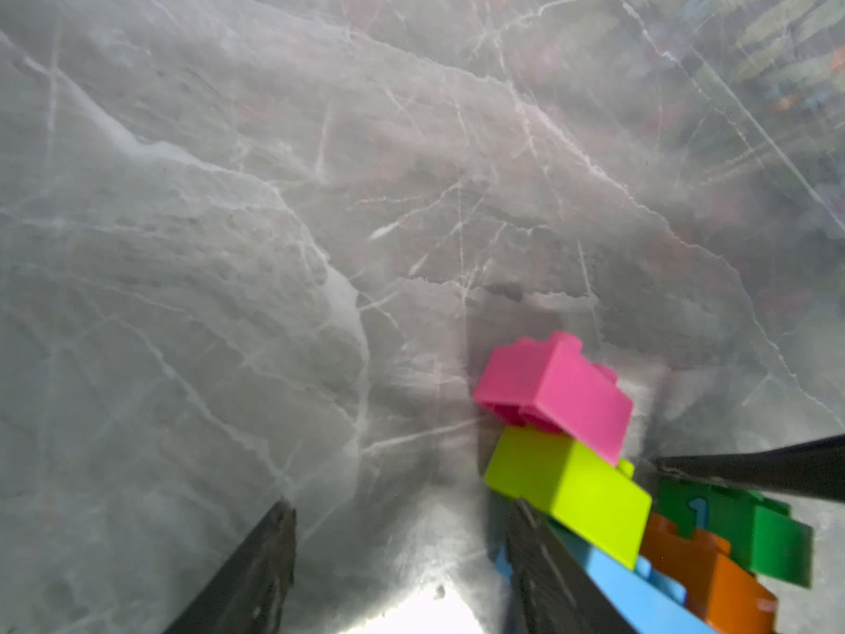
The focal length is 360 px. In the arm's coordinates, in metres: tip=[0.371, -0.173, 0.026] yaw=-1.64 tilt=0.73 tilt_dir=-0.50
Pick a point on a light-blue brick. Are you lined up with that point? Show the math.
Light-blue brick: pixel (628, 593)
Where the gripper would land if it went straight down: (394, 504)
Offset right in the image ~ 0.026 m
Offset up in the image ~ -0.001 m
Image right, in the arm's axes = (cos(yaw), sin(yaw)) = (cos(-1.64), sin(-1.64)) = (-0.069, -0.998)
Image up, in the arm's axes = (-sin(yaw), cos(yaw)) = (0.998, -0.069)
Move = offset right * image right + offset up * image up = 0.026 * (-0.069, -0.998) + (-0.001) * (0.998, -0.069) = (-0.003, -0.026) m
New position = tip + move = (0.371, -0.173) + (-0.003, -0.026) = (0.368, -0.199) m
Distance to move = sqrt((-0.003)**2 + (-0.026)**2) = 0.026 m
Lined up (within 0.02 m)? 0.026 >= 0.02, so no
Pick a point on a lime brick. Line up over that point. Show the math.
Lime brick: pixel (572, 486)
Where the gripper would land if it went straight down: (394, 504)
Offset right in the image ~ 0.036 m
Offset up in the image ~ 0.009 m
Image right, in the arm's axes = (cos(yaw), sin(yaw)) = (cos(-1.64), sin(-1.64)) = (-0.069, -0.998)
Image up, in the arm's axes = (-sin(yaw), cos(yaw)) = (0.998, -0.069)
Move = offset right * image right + offset up * image up = 0.036 * (-0.069, -0.998) + 0.009 * (0.998, -0.069) = (0.006, -0.037) m
New position = tip + move = (0.371, -0.173) + (0.006, -0.037) = (0.377, -0.210) m
Distance to move = sqrt(0.006**2 + (-0.037)**2) = 0.037 m
Already lined up (within 0.02 m)? 0.037 >= 0.02, so no
